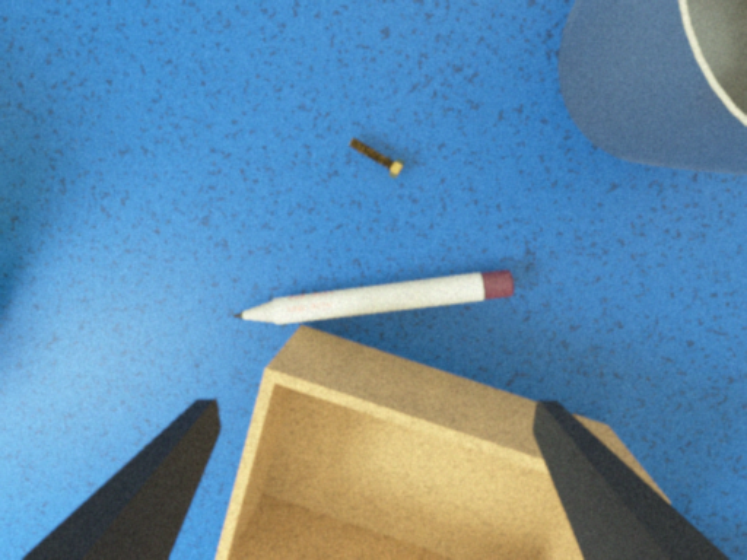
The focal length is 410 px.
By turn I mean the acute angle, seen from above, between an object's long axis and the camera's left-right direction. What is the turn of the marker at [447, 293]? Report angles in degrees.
9
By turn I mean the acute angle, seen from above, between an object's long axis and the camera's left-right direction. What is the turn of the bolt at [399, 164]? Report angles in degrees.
30
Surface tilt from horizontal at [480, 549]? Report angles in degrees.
0
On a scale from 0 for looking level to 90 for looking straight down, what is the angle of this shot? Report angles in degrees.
76
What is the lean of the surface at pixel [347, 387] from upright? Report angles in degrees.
1
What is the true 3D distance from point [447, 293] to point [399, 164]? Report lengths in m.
0.06
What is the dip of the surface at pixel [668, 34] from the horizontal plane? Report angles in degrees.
88
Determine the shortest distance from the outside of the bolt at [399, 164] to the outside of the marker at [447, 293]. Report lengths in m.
0.05
